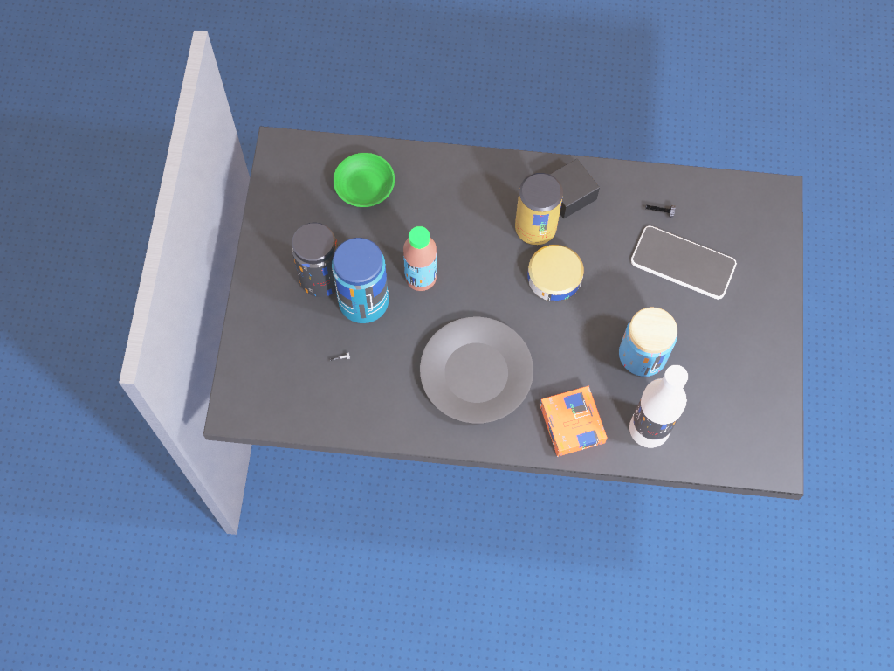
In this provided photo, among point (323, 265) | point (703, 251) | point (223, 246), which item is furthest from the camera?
point (223, 246)

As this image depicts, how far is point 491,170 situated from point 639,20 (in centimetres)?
106.9

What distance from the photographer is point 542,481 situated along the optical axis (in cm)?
250.1

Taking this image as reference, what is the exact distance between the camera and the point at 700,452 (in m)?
1.852

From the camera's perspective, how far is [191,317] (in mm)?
1914

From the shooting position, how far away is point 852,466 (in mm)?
2516

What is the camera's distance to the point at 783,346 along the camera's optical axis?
6.282 ft

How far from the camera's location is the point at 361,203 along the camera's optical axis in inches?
78.49

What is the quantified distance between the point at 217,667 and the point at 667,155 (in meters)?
1.443

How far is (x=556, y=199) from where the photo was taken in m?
1.869

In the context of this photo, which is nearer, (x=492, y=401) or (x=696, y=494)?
(x=492, y=401)

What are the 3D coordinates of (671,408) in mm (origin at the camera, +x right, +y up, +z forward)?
(307, -100, 1709)

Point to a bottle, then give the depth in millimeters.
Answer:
[659, 408], 1713 millimeters

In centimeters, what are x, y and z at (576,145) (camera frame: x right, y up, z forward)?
(28.9, 42.4, 278.7)

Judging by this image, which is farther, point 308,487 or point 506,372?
point 308,487

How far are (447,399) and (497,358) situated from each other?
0.336 ft

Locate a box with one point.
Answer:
(575,187)

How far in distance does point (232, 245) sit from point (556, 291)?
0.599 metres

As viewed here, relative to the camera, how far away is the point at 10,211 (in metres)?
2.720
